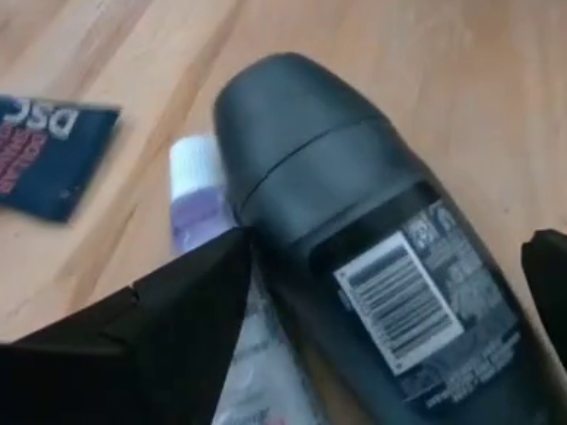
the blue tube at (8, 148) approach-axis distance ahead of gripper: 6 cm
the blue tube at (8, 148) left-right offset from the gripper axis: 13 cm to the left
